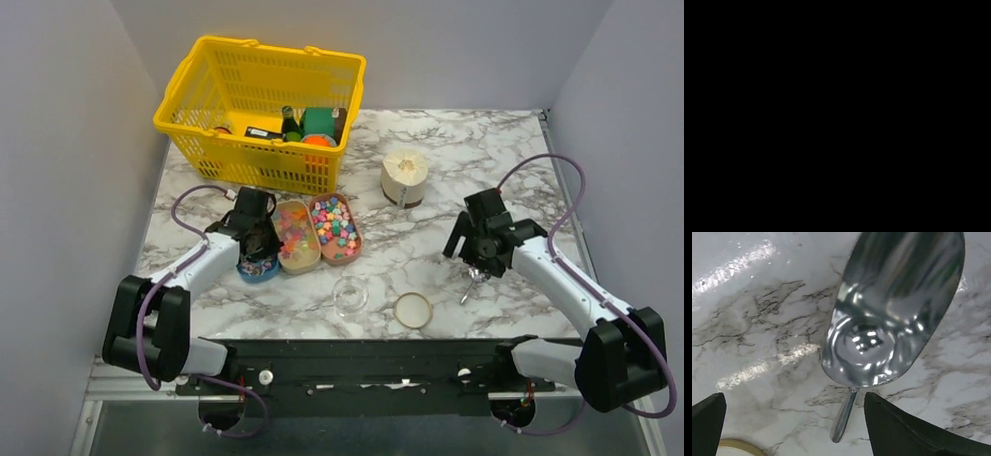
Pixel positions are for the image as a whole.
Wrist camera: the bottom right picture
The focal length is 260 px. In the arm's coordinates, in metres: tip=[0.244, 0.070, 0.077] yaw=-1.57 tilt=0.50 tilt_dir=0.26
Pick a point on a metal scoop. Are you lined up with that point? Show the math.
Metal scoop: at (892, 304)
Where the gripper would land: (808, 359)
Gap right in the image ≈ 0.050 m
Gap up in the image ≈ 0.053 m
Image right, in the arm's axes = (cos(yaw), sin(yaw)) = (cos(-1.57), sin(-1.57)) = (0.001, -1.000)
Image up, in the arm's axes = (-sin(yaw), cos(yaw)) = (1.000, 0.001)
Move = gap right × image right + gap up × image up = 0.050 × (0.001, -1.000) + 0.053 × (1.000, 0.001) = (0.053, -0.050) m
New position = tip + move = (0.244, 0.070) + (0.053, -0.050) = (0.297, 0.020) m
Distance to move = √(0.053² + (-0.050)²) = 0.073 m
Lined up (within 0.02 m)? 0.073 ≥ 0.02, so no
